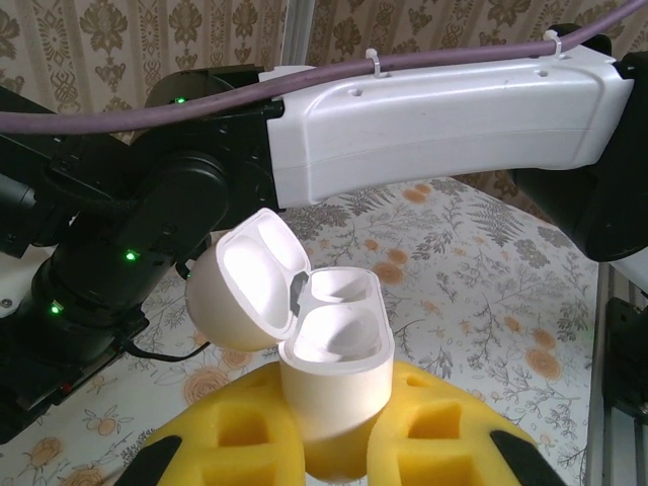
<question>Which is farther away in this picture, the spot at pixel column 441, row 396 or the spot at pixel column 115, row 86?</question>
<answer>the spot at pixel column 115, row 86</answer>
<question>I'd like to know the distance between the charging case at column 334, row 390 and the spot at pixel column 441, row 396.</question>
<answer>~2.2 cm</answer>
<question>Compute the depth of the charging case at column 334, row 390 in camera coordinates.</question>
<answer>~6.4 cm</answer>
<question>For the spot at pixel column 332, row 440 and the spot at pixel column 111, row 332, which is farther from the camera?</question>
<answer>the spot at pixel column 111, row 332</answer>
